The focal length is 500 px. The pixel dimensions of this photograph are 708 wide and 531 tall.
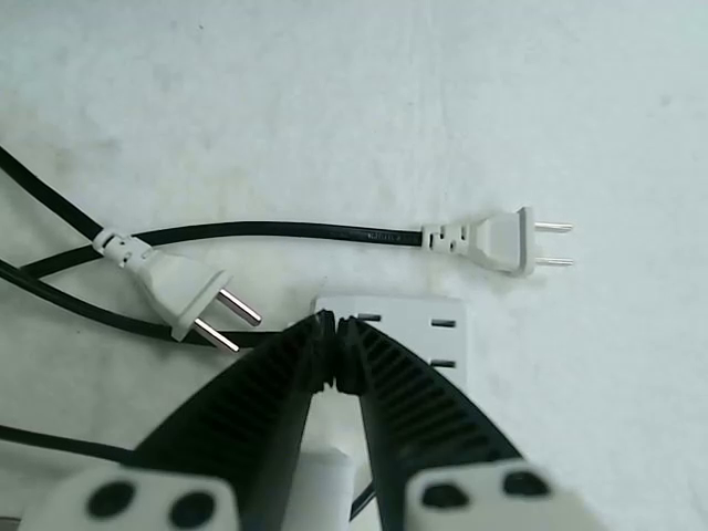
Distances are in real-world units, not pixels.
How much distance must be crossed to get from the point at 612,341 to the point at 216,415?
0.149 meters

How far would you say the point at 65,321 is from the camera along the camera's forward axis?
6.14 inches

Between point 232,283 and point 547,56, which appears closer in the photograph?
point 232,283

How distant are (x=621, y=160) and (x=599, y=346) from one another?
0.256ft

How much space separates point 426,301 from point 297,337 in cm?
4.9

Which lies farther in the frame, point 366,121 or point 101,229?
point 366,121

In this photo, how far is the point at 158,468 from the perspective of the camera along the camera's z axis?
0.079 metres

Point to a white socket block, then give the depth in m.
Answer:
(420, 316), 0.153 m

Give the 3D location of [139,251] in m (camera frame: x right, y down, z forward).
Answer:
(-0.062, -0.003, 0.151)

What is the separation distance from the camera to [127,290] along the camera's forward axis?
0.161 meters

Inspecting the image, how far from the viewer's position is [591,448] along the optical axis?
170 mm

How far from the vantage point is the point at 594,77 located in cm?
21.4

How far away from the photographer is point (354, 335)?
125 millimetres

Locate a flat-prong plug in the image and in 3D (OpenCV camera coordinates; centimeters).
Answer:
(496, 240), at (5.2, -0.7, 17.5)

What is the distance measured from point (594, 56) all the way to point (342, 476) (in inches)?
7.78

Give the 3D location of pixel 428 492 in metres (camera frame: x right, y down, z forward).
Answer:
(0.012, 0.034, 0.073)

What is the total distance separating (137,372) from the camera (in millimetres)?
155

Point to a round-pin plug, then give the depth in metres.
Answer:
(178, 290), 0.148 metres

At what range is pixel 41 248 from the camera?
161mm
